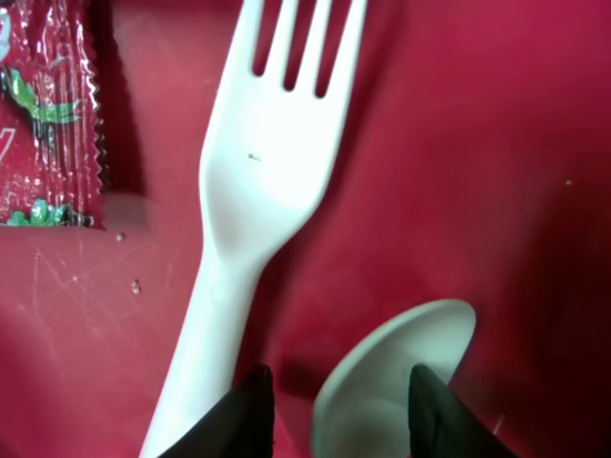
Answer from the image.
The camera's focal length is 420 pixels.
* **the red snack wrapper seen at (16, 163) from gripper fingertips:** 3.2 inches
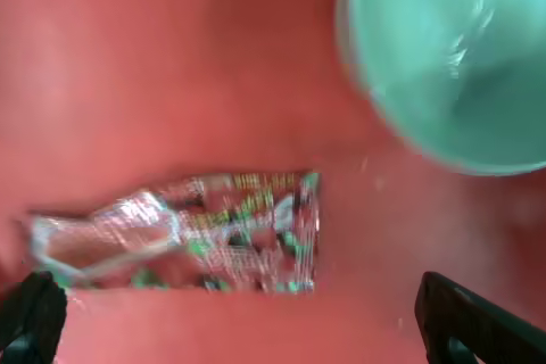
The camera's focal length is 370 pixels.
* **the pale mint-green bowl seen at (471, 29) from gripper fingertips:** 6.2 inches
